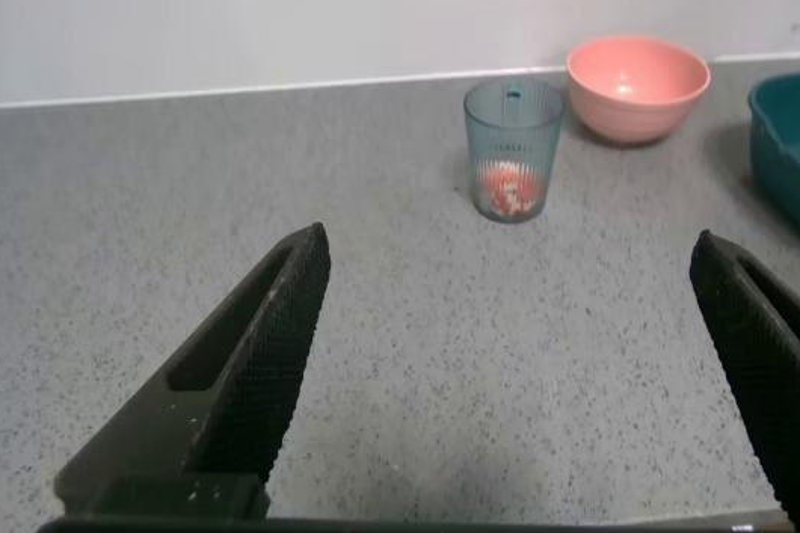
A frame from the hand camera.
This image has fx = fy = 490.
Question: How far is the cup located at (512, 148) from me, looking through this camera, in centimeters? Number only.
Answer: 40

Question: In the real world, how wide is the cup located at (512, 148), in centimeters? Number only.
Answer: 8

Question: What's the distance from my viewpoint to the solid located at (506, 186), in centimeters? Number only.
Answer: 43

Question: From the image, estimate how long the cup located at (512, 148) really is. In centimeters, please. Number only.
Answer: 13

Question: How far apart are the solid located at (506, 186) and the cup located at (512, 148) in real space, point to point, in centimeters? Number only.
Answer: 4

